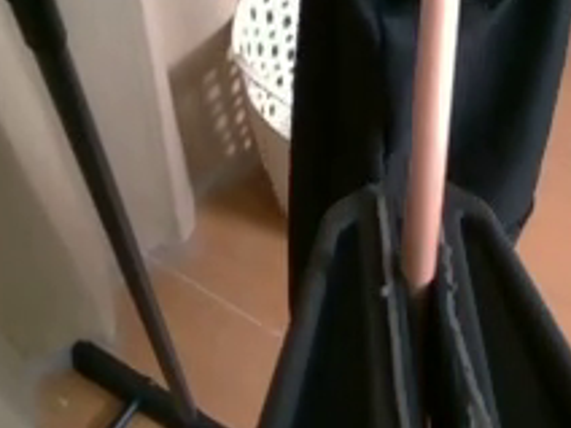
Of the point at column 119, row 49 and the point at column 130, row 324, nearest the camera position is the point at column 119, row 49.
Of the two, the point at column 127, row 235 and the point at column 267, row 324, the one nearest the camera is the point at column 127, row 235.
Straight-line distance, the point at column 119, row 49 to the point at column 127, row 235: 0.30 m.
The Euclidean distance from the point at column 222, row 227 to the point at column 52, row 364 measures 0.33 m.
